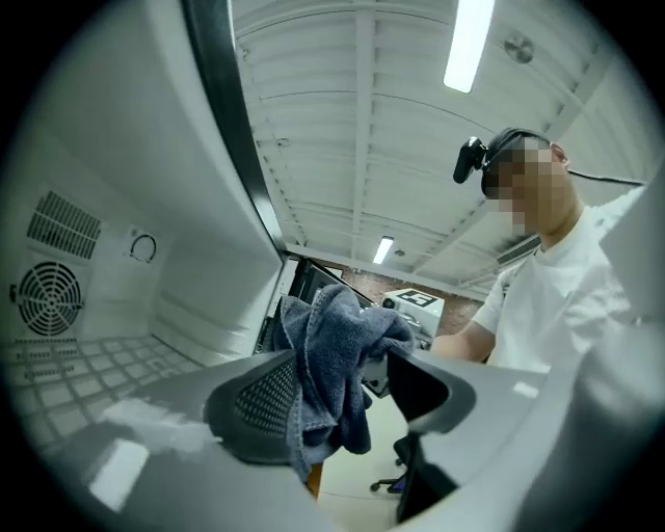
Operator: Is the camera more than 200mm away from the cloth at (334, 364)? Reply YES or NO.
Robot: NO.
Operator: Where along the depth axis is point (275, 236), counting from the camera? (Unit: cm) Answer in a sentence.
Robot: The z-distance from the camera to point (275, 236) is 16.5cm.
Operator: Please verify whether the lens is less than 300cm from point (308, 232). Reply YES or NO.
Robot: NO.
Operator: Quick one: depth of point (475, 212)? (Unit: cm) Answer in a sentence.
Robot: Point (475, 212) is at a depth of 172.0cm.
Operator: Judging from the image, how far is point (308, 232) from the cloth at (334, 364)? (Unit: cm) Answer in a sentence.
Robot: Measured in 3D, the distance from point (308, 232) to the cloth at (334, 364) is 404.7cm.
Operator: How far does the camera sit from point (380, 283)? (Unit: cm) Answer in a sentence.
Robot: Along the camera's viewing axis, point (380, 283) is 384.4cm out.
